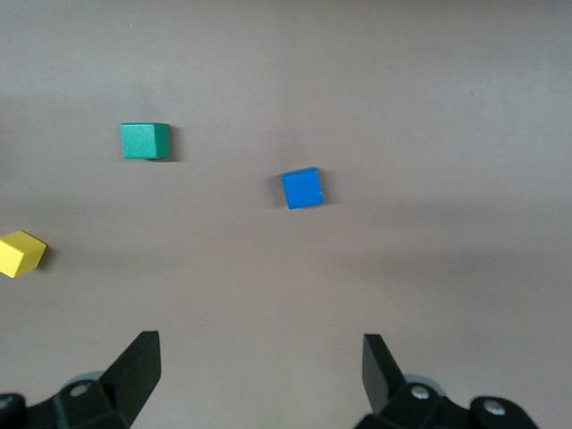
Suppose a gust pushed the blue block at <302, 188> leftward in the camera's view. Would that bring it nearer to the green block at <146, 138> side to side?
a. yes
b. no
a. yes

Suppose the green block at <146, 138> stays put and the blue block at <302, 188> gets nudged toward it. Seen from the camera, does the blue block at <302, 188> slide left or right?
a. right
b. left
b. left

